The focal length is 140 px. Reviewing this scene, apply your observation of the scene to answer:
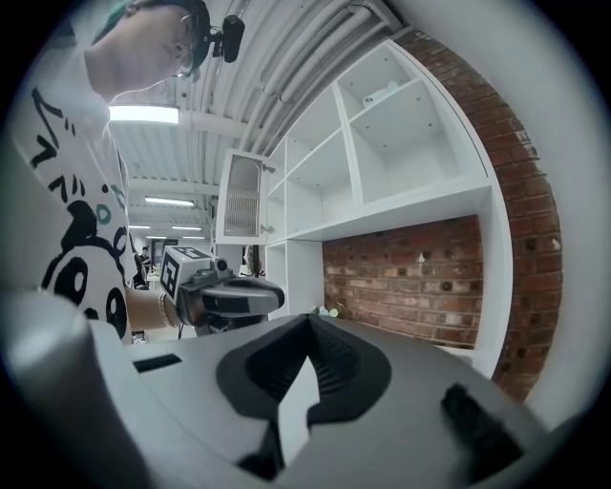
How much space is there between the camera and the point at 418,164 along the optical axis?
1.345 feet

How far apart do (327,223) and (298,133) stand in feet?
2.186

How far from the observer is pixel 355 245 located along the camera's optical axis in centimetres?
71.6

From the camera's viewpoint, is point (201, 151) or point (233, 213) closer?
point (233, 213)

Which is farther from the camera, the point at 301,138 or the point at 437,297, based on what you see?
the point at 301,138

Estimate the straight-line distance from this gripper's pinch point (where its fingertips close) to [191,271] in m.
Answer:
0.166

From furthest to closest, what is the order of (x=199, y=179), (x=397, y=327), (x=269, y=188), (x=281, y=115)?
1. (x=199, y=179)
2. (x=281, y=115)
3. (x=269, y=188)
4. (x=397, y=327)

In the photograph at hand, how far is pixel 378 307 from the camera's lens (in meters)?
0.598

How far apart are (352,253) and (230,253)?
255.6 centimetres

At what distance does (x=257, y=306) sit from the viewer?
0.150 meters

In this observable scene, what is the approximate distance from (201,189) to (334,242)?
3542 mm

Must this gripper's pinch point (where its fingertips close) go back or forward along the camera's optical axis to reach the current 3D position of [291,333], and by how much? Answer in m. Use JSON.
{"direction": "back", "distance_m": 0.020}

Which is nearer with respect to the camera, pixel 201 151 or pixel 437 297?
pixel 437 297

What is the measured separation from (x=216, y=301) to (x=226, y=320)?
0.038m

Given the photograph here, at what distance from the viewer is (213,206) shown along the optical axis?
3496mm

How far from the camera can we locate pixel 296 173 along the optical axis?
67.1 centimetres

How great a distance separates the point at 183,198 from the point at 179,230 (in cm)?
354.3

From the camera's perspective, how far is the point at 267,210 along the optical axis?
93.2 centimetres

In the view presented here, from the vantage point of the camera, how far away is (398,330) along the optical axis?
0.505 metres

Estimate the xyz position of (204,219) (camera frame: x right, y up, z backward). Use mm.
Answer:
(-4026, 947, -4873)

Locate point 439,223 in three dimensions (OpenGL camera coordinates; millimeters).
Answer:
(472, 70, -407)

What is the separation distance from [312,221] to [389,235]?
1.285ft

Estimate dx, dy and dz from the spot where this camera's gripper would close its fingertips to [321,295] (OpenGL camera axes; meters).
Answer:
(0.081, -0.239, -0.668)

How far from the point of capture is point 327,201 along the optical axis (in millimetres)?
795

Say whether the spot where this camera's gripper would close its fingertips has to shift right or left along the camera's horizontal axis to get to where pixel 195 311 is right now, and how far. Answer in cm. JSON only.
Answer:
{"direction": "left", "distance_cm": 14.2}

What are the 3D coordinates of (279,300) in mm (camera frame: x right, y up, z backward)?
(-33, -65, -157)

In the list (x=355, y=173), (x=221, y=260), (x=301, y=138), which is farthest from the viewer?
(x=301, y=138)
